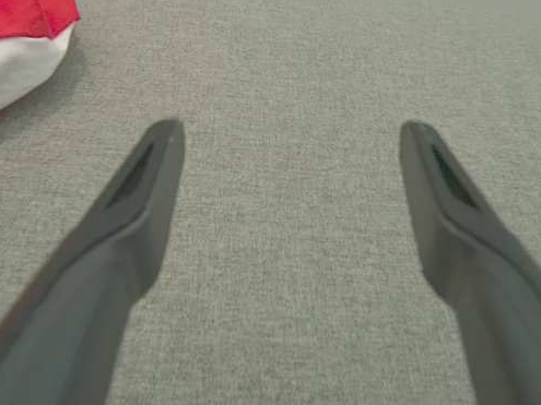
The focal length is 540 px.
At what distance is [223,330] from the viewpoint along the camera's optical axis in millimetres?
187

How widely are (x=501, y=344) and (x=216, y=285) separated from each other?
136 millimetres

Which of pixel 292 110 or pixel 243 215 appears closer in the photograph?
pixel 243 215

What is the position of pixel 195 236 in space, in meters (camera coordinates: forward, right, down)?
(0.207, -0.028, 0.012)

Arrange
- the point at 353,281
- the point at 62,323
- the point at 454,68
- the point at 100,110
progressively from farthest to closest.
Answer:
the point at 454,68 → the point at 100,110 → the point at 353,281 → the point at 62,323

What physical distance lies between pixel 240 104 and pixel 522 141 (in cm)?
14.6

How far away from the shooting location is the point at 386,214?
0.741ft

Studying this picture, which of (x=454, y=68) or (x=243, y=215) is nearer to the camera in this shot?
(x=243, y=215)

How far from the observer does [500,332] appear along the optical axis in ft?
0.23

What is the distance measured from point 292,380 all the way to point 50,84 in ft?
0.57

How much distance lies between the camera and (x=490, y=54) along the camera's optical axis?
0.33m

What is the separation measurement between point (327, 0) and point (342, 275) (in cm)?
23.7

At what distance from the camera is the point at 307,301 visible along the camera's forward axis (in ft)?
0.65

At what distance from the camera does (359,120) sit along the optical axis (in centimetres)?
26.5

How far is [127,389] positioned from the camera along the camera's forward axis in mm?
172

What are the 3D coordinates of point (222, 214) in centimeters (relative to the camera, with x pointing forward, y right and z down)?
(21.5, -1.9, 0.4)

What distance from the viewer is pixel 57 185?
213 mm

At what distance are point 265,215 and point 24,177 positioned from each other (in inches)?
3.82

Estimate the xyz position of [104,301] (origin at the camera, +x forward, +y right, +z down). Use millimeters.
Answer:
(75, -22, 13)

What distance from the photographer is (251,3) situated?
340 millimetres

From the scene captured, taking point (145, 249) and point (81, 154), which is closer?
point (145, 249)

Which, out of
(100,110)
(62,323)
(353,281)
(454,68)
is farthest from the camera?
(454,68)
